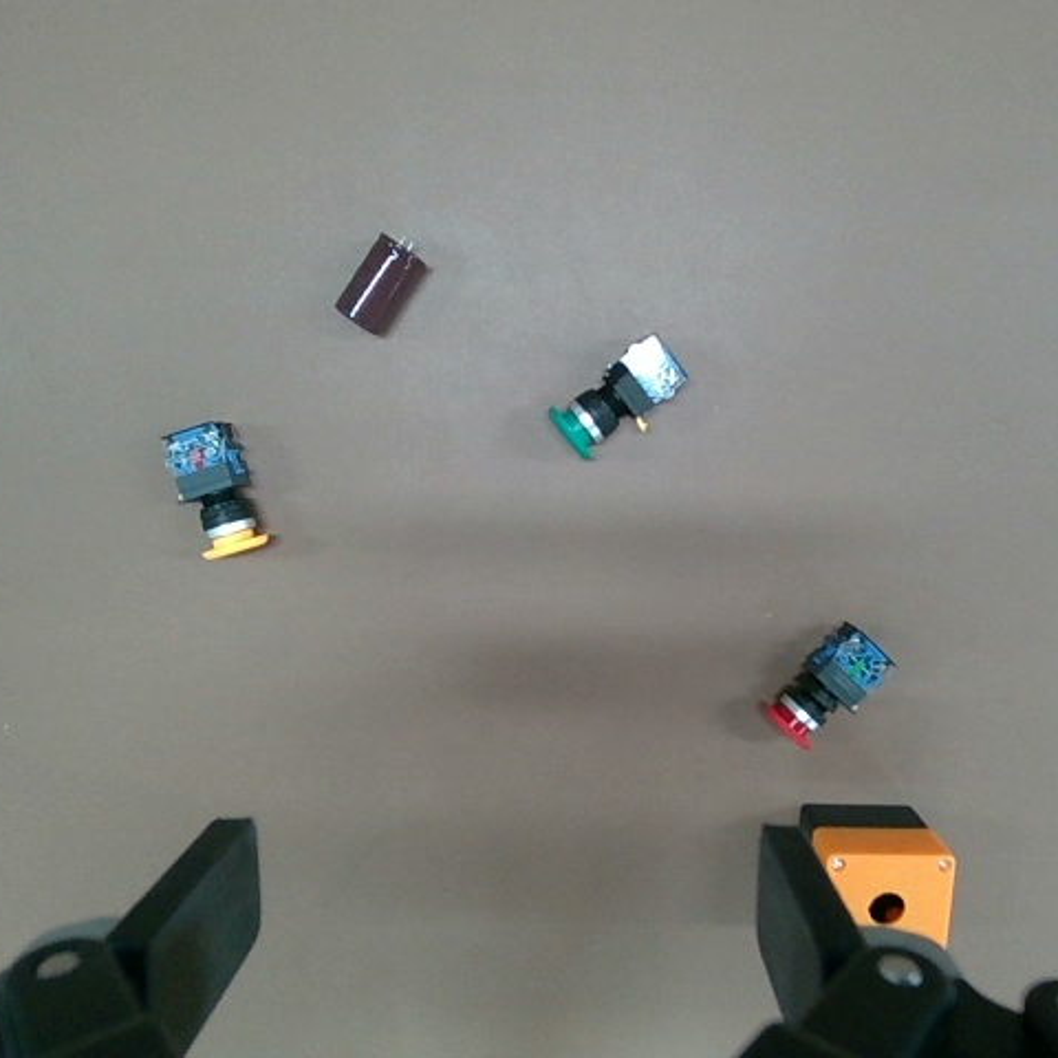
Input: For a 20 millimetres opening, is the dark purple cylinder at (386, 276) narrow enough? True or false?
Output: false
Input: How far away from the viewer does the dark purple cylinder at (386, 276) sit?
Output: 48.3 centimetres
